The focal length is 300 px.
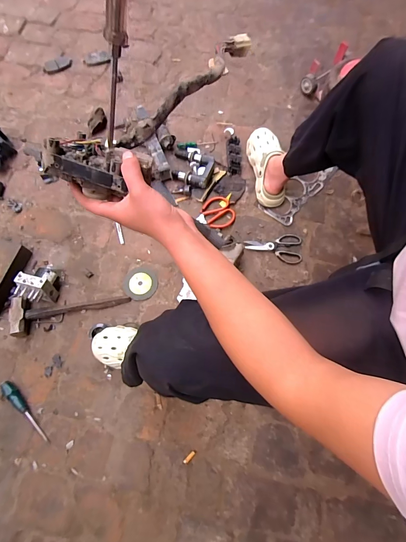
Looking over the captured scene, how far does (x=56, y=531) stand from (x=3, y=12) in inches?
73.95

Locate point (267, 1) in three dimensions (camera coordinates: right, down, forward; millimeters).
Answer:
(278, -1169, 1293)

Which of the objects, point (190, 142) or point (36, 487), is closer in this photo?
point (36, 487)

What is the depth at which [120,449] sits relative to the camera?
76.6 cm

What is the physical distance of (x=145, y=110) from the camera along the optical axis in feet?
3.439

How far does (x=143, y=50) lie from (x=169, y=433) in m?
1.384

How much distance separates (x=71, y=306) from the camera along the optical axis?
863 mm

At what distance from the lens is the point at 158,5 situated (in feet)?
4.375

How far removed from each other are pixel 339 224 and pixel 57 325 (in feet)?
3.069

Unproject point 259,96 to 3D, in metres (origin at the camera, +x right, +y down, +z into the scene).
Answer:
(0.220, -0.683, 1.166)

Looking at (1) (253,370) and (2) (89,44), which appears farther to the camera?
(2) (89,44)

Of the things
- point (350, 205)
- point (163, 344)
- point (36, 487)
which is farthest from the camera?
point (350, 205)

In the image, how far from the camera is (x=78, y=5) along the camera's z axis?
1259 millimetres

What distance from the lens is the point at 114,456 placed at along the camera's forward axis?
2.486 ft

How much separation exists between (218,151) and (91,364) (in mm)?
811

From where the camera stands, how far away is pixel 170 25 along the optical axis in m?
1.282

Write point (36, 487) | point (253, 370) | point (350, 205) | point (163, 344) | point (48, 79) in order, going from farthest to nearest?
point (48, 79)
point (350, 205)
point (36, 487)
point (163, 344)
point (253, 370)

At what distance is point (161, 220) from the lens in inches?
13.37

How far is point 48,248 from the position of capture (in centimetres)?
94.0

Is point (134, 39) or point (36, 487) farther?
point (134, 39)

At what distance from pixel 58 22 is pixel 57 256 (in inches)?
40.19

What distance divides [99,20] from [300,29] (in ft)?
2.782

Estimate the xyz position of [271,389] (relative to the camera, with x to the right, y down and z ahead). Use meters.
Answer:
(0.069, 0.120, 0.302)
